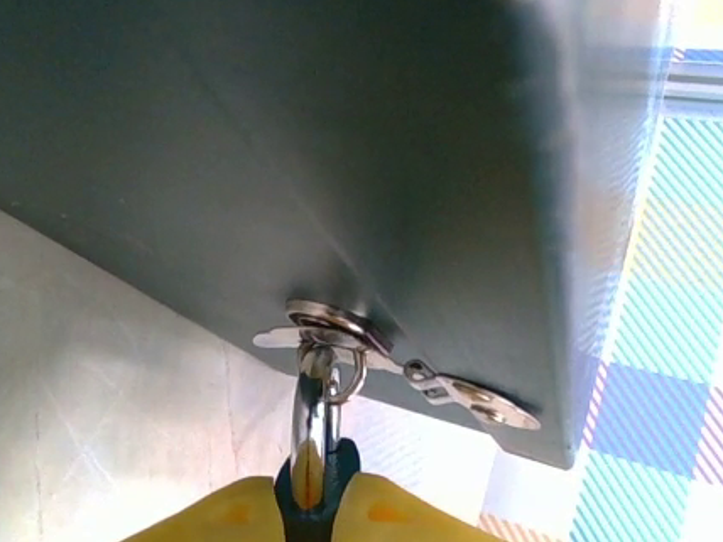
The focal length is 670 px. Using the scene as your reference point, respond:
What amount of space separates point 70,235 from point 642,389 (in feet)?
2.153

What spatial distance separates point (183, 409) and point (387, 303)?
0.072 metres

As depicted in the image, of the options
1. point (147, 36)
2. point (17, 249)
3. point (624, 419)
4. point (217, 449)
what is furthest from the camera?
point (624, 419)

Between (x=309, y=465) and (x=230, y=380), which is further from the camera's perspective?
(x=230, y=380)

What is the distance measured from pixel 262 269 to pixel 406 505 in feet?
0.111

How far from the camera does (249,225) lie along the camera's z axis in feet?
0.228

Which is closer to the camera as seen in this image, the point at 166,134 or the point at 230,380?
the point at 166,134

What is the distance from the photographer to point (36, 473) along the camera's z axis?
10.1 cm

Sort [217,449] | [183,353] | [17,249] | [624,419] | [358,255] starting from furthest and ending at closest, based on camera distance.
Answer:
[624,419], [217,449], [183,353], [17,249], [358,255]

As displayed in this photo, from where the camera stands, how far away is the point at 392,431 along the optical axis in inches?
11.28

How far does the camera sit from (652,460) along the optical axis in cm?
63.8

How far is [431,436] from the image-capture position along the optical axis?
355 millimetres

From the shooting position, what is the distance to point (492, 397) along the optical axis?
0.114 meters

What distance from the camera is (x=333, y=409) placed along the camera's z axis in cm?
9.5

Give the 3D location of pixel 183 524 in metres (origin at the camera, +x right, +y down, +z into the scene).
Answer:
(-0.020, 0.029, 0.075)

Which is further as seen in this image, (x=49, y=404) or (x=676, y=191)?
(x=676, y=191)

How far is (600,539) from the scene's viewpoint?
0.631 metres

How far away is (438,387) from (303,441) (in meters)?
0.038

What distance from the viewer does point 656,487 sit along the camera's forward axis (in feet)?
2.070

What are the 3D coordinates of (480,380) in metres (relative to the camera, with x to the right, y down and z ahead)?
(0.019, 0.018, 0.108)

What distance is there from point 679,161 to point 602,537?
1.248 ft

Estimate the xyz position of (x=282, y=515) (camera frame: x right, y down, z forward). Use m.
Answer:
(-0.010, 0.029, 0.079)

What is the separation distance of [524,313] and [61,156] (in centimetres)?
5.1
